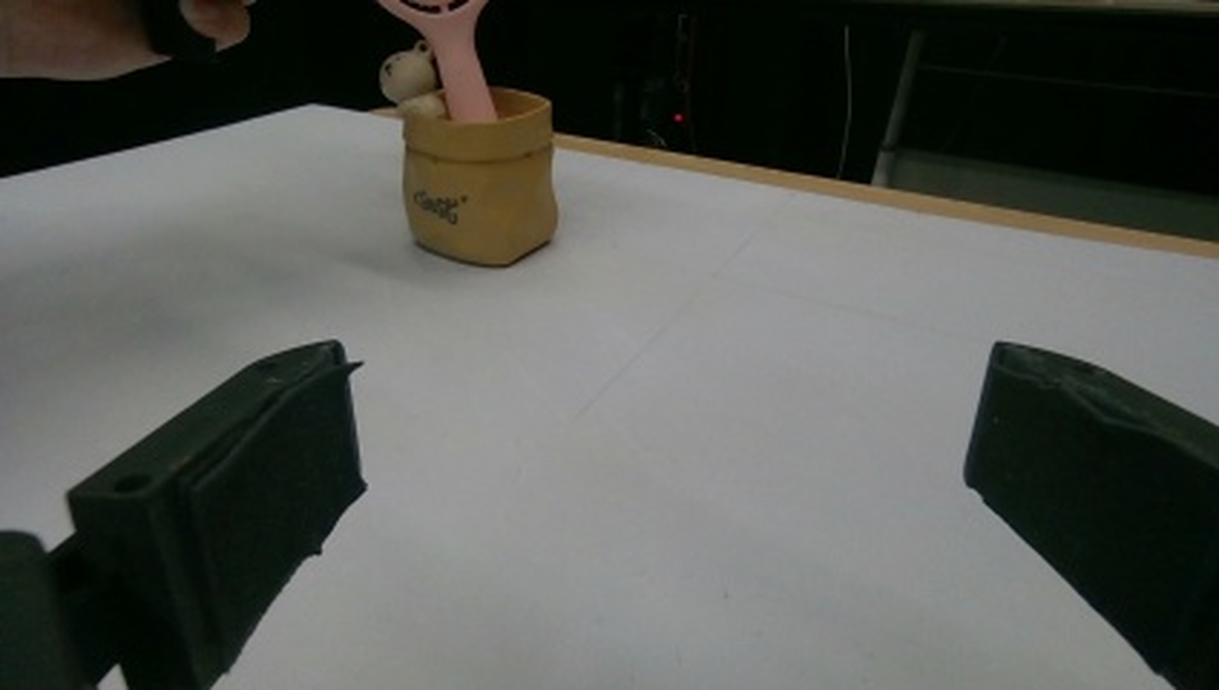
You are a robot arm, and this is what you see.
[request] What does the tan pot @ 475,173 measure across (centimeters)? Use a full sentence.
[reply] Measured across, the tan pot @ 475,173 comes to 7.8 centimeters.
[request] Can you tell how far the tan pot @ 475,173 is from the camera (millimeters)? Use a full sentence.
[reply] The tan pot @ 475,173 sits 303 millimeters from the camera.
